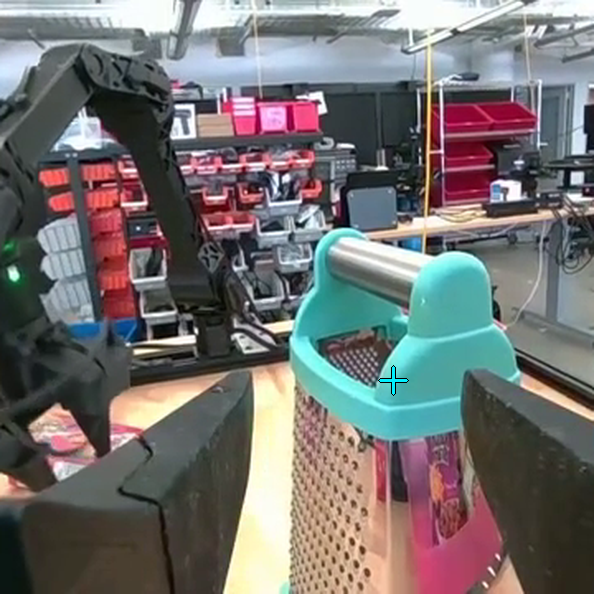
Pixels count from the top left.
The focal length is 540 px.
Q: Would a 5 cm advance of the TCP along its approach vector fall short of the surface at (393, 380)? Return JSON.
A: {"answer": true}
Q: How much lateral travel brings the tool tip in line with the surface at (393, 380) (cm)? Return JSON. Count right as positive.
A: {"right_cm": 2.4}
